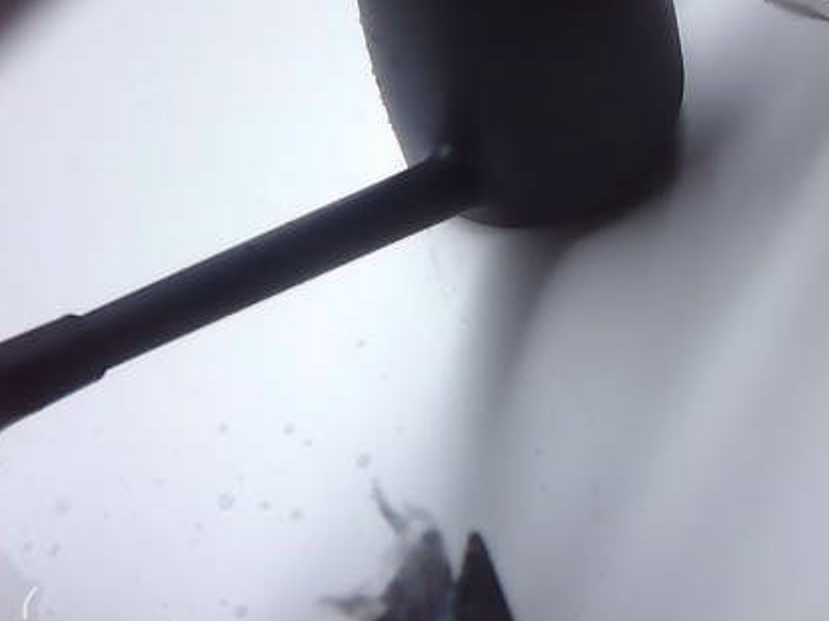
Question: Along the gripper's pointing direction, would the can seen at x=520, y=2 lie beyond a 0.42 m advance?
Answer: nope

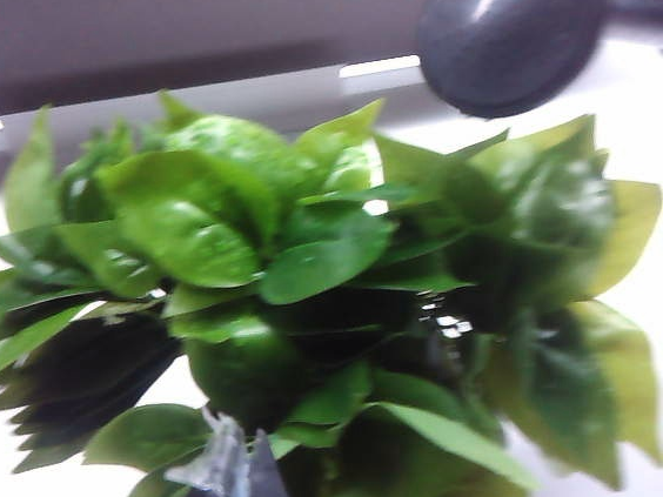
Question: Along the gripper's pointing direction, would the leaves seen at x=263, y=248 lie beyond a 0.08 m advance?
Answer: yep

